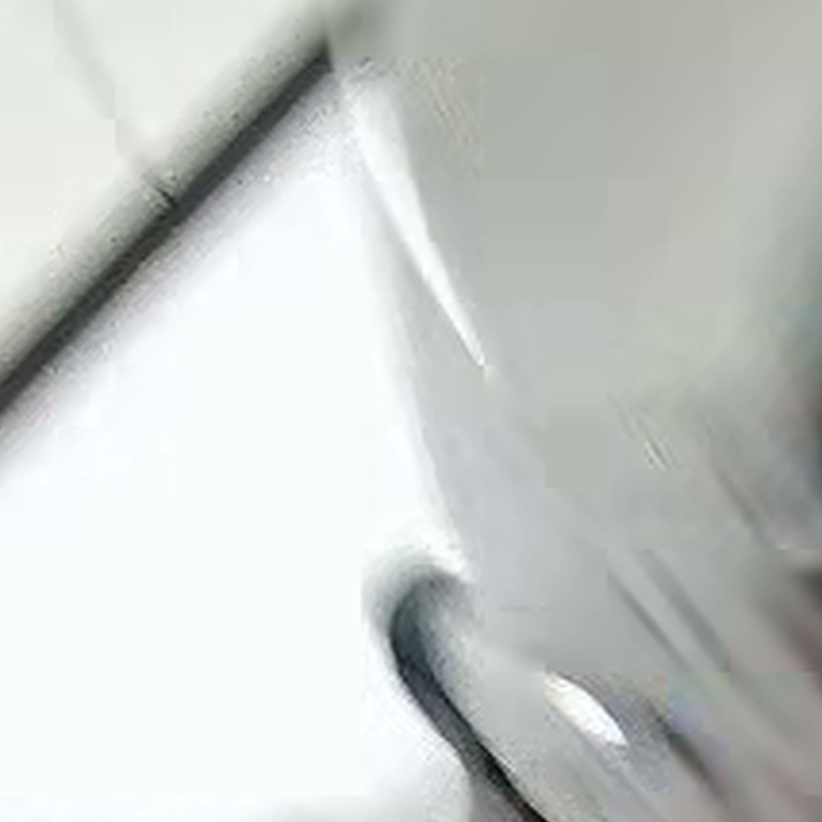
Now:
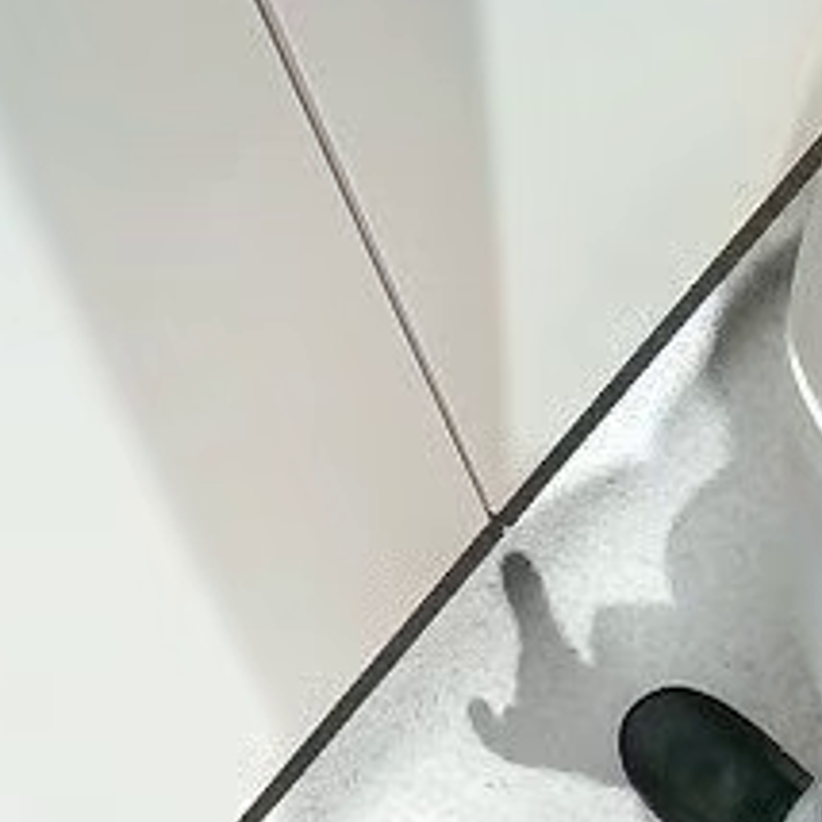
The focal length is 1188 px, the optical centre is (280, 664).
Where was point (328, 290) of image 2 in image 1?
out of view
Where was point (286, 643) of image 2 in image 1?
out of view
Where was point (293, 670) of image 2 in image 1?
out of view
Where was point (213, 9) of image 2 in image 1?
out of view
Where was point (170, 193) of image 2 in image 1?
out of view
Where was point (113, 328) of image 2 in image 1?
out of view
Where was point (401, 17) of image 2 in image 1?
out of view
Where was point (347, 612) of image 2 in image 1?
out of view
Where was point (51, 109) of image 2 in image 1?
out of view
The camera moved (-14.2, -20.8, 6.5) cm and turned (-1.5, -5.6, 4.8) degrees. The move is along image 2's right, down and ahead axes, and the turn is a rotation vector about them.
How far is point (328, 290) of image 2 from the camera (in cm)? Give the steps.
Same point in image 1: out of view, so can't triangulate
Estimated depth ≈ 38.2 cm
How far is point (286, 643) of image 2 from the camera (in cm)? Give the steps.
Same point in image 1: out of view, so can't triangulate
Estimated depth ≈ 52.8 cm
